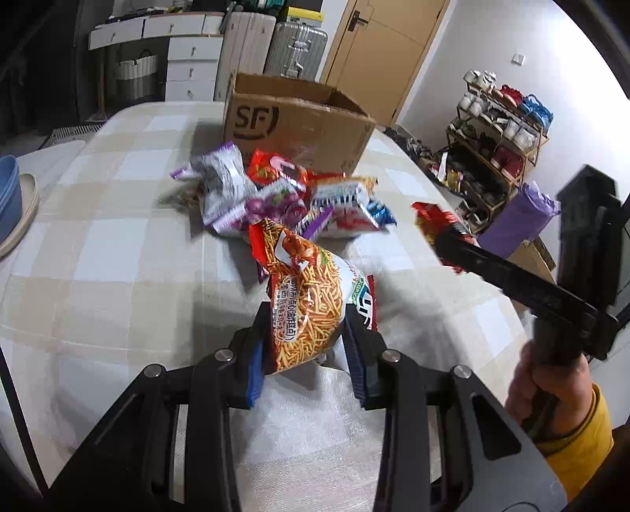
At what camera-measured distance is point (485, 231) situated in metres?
1.663

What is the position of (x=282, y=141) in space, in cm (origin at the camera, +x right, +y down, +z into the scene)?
(-4.6, -15.3, 32.8)

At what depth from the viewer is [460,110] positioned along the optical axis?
1.847m

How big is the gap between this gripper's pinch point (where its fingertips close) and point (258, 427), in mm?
107

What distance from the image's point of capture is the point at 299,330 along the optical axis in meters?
0.096

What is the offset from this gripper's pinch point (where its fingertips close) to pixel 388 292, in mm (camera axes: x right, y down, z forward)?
(82, 15, 121)

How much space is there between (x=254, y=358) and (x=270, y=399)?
4.38 inches

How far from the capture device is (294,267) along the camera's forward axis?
0.112m

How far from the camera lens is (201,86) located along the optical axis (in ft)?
4.343

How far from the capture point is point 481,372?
0.211m

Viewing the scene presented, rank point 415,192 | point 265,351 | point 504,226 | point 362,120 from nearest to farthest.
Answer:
point 265,351 < point 362,120 < point 415,192 < point 504,226

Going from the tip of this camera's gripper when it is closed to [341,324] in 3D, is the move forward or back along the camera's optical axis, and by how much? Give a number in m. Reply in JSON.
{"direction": "back", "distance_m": 0.024}

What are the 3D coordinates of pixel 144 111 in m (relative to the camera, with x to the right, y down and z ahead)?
(-0.403, -0.320, 0.395)

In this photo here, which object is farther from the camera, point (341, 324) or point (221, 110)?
point (221, 110)

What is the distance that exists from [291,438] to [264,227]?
0.509 feet

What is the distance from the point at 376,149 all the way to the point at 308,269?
21.18 inches

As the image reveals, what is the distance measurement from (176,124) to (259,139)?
0.226m

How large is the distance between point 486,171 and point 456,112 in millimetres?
1014

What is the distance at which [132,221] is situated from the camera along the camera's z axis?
0.699ft

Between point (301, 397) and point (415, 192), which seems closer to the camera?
point (301, 397)

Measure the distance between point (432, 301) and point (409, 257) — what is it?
6.8 centimetres

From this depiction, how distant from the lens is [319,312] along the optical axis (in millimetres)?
103

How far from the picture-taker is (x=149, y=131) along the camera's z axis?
341mm

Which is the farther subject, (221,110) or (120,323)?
(221,110)

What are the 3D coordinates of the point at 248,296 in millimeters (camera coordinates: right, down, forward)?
(-59, 45, 207)

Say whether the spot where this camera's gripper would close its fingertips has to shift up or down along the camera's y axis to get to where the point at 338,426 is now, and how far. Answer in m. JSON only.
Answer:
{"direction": "down", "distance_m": 0.110}

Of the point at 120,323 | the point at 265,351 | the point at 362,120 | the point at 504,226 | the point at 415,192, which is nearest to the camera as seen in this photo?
the point at 265,351
